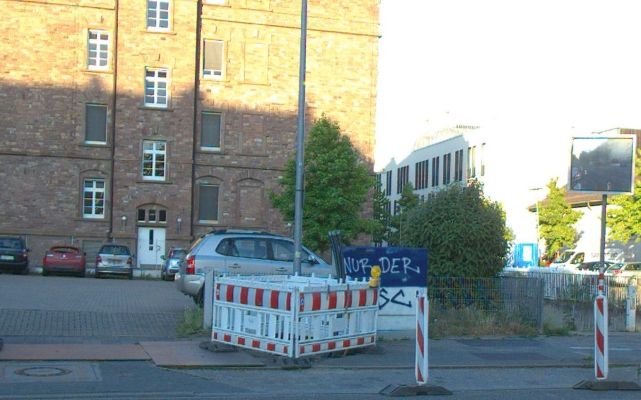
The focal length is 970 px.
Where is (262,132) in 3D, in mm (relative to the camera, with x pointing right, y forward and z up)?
(-3205, 54696, 3553)

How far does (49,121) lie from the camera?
52543 mm

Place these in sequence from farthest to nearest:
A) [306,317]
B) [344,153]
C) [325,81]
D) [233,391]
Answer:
[325,81]
[344,153]
[306,317]
[233,391]

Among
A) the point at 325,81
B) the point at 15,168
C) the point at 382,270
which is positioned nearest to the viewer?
the point at 382,270

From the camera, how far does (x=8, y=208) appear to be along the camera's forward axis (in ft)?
170

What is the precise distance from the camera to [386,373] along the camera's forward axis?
13.2m

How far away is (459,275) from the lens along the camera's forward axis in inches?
798

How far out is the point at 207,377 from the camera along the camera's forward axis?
40.2 ft

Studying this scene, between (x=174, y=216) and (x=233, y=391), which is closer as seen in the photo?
(x=233, y=391)

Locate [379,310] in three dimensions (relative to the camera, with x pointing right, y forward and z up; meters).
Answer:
(0.96, 15.66, -1.72)

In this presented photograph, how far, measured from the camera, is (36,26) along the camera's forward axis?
173 ft

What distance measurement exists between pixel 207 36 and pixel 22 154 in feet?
37.7

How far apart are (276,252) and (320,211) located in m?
25.8

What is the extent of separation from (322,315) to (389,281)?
3.41 meters

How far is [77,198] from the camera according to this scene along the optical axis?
52.7 m

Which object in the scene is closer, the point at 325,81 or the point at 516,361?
the point at 516,361

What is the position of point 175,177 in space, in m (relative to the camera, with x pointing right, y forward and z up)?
(-7.79, 53.09, 1.11)

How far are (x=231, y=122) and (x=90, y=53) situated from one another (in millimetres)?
8178

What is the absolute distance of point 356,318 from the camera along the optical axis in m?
15.1

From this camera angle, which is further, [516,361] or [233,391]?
[516,361]

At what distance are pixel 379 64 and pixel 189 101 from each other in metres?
11.2

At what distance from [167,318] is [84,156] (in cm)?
3559

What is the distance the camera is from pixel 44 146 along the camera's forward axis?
172 feet
